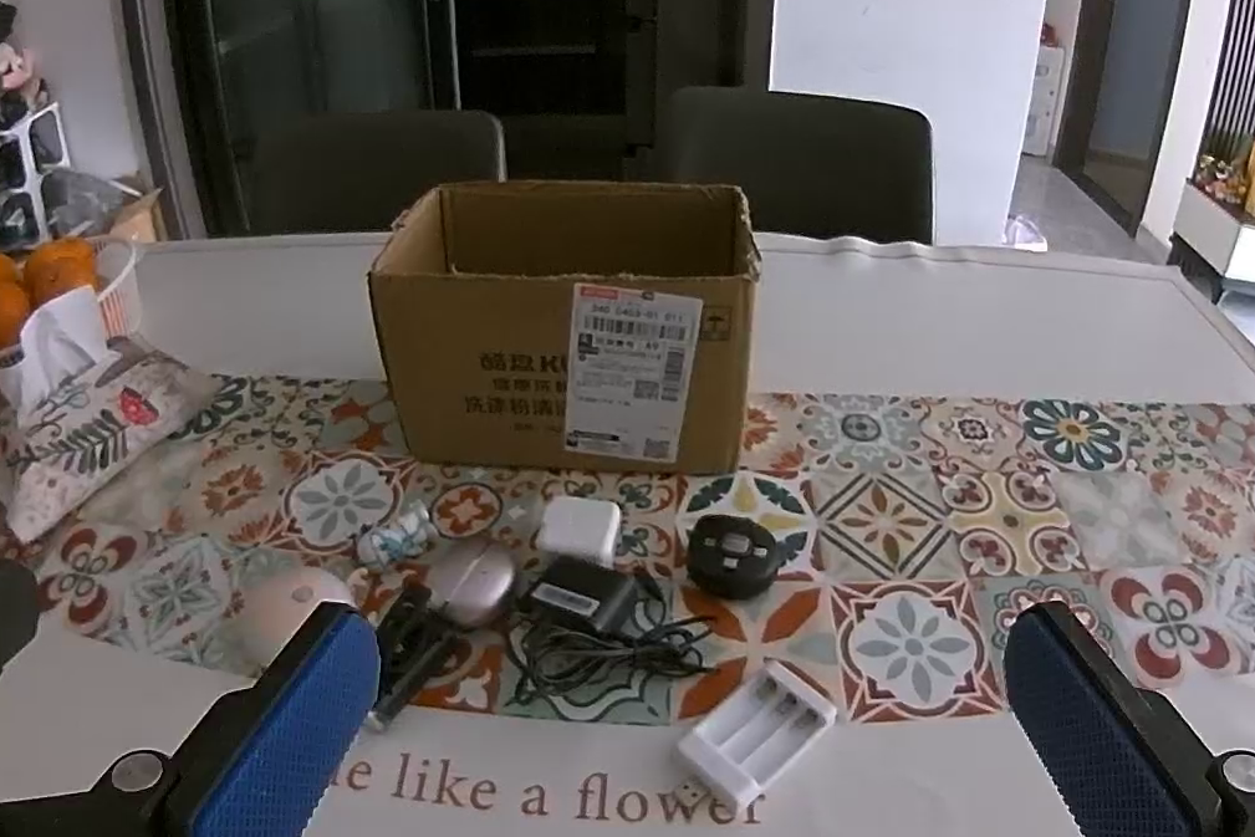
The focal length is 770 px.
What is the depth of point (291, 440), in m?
0.536
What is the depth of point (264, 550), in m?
0.447
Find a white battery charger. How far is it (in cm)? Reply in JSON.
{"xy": [761, 731], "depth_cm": 36.0}
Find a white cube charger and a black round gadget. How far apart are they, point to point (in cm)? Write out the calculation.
White cube charger: pixel (581, 530), depth ≈ 44.0 cm
Black round gadget: pixel (733, 555), depth ≈ 43.1 cm
Difference across the image ≈ 8.9 cm
Depth difference = 44.0 − 43.1 = 0.9 cm
Distance = √(difference across the image² + depth difference²) = √(8.9² + 0.9²) = 8.9 cm
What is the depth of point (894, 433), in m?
0.567
